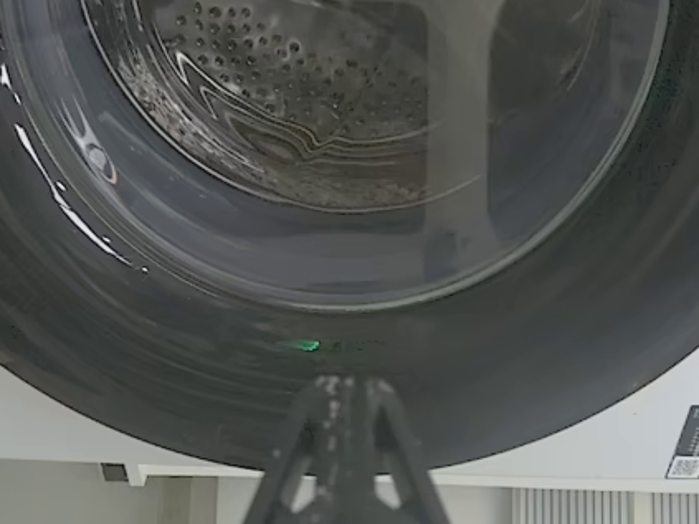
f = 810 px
**Depth to point (x=532, y=210), please.
A: 451 mm
B: 259 mm
C: 148 mm**
A: 451 mm

**From the viewpoint of this shot, is point (x=104, y=63) under 600 mm away?
A: Yes
B: No**
A: Yes

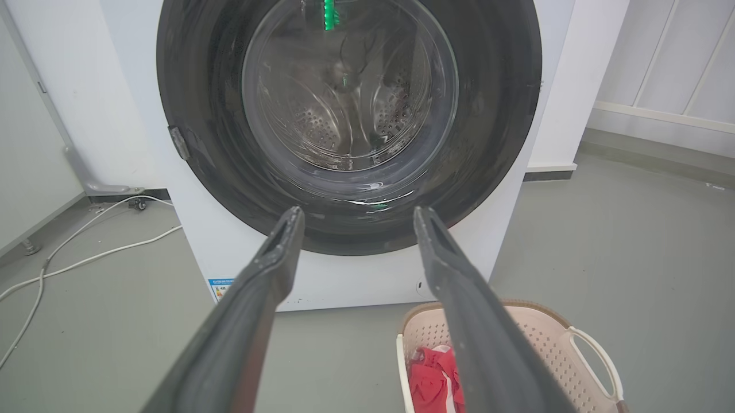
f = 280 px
**Depth to point (x=624, y=93), please.
A: 1460 mm
B: 2948 mm**
A: 1460 mm

**From the viewpoint of this shot, is point (x=160, y=369) under 800 mm away?
A: No
B: Yes**
B: Yes

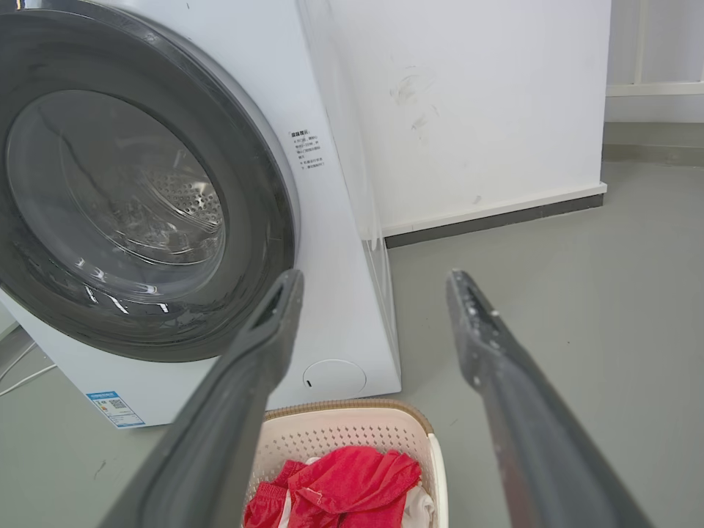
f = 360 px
**Depth to point (x=614, y=188), please.
A: 1151 mm
B: 11654 mm
C: 2490 mm
D: 5387 mm**
A: 1151 mm

**From the viewpoint of this shot, is point (x=185, y=306) under 850 mm away?
A: No
B: Yes**
B: Yes

